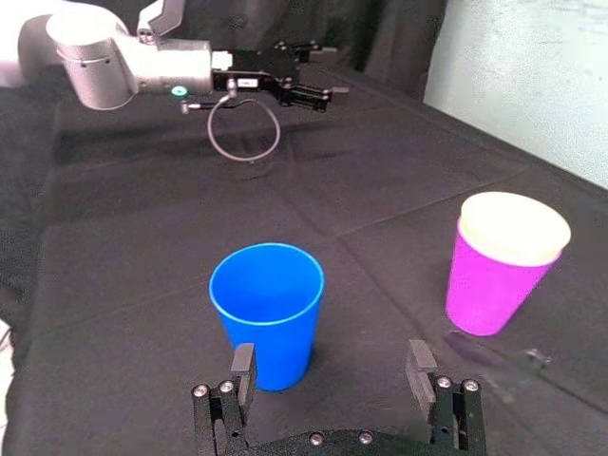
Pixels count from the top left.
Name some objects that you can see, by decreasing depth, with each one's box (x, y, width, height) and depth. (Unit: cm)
1. blue cup: [209, 243, 116, 148], 25.5 cm
2. purple cup: [446, 192, 124, 144], 21.9 cm

